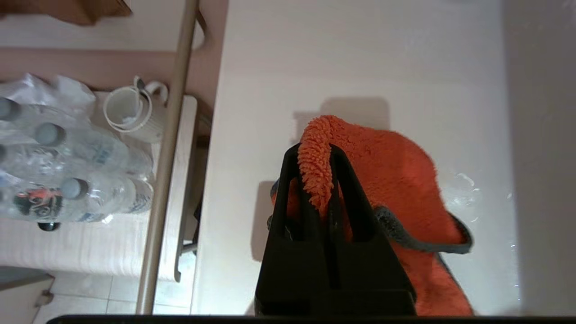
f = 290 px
The worktop at <360, 58> is at a depth of 23.0 cm.
Of the surface at <449, 100> and the surface at <50, 96>, the one in front from the camera's view is the surface at <449, 100>.
In camera coordinates, the surface at <386, 85> has a depth of 22.4 cm.
From the camera's viewpoint, the closer of the surface at <58, 154> and the surface at <466, 219> is the surface at <466, 219>.
From the viewpoint of this photo, the surface at <430, 95> is 22.1 cm away.
